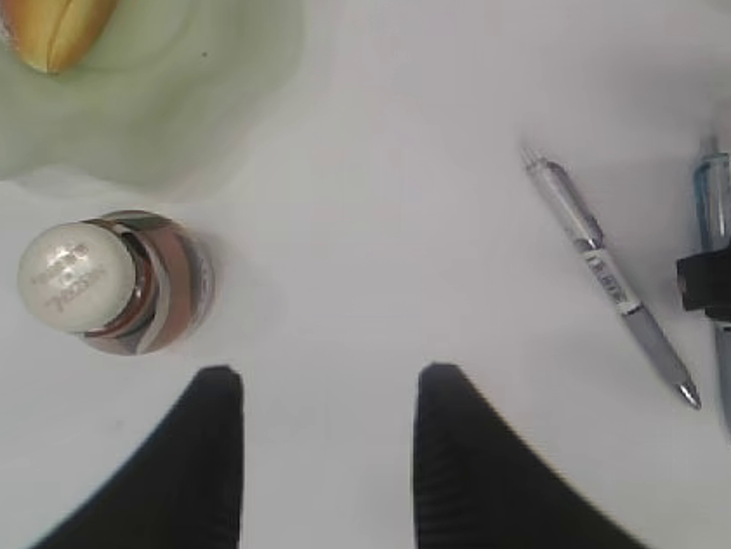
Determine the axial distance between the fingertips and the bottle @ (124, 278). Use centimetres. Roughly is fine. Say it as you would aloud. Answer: thirteen centimetres
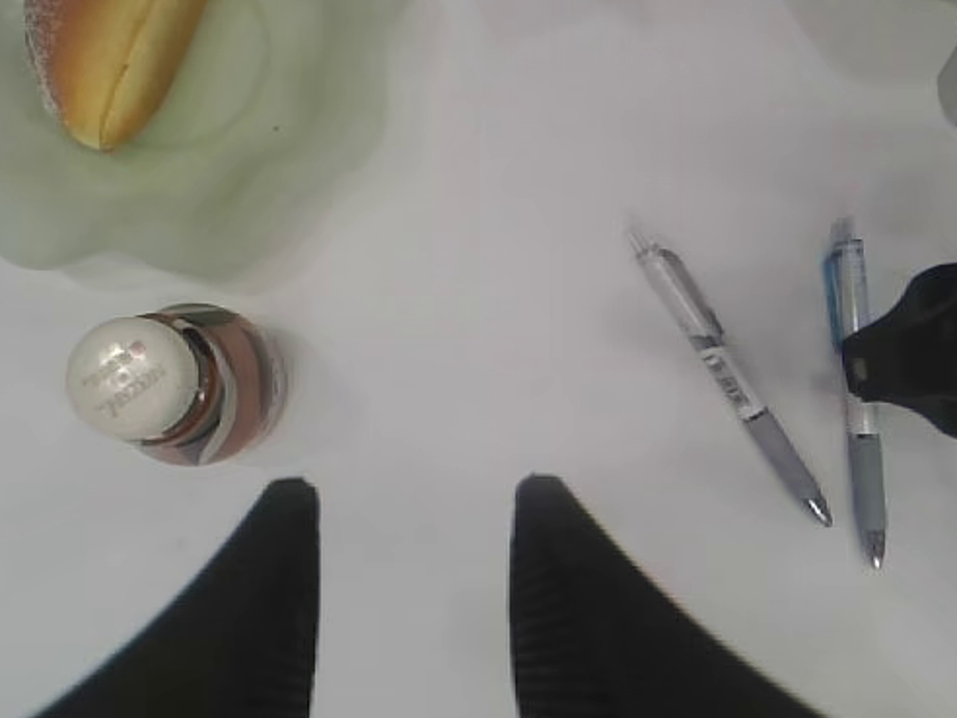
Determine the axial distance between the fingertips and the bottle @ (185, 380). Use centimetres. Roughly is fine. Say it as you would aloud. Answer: thirteen centimetres
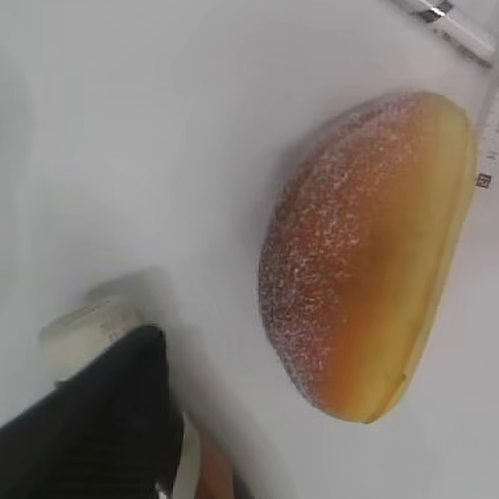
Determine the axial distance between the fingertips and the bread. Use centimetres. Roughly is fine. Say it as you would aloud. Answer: eight centimetres
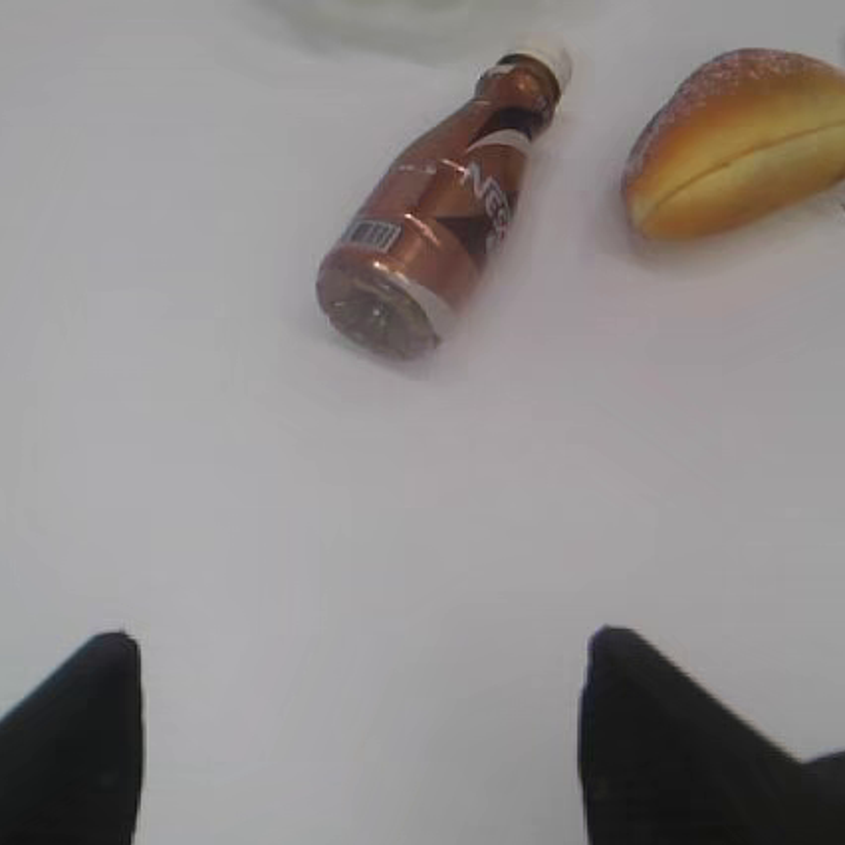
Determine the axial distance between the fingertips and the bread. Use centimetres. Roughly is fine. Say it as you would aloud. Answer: thirty-one centimetres
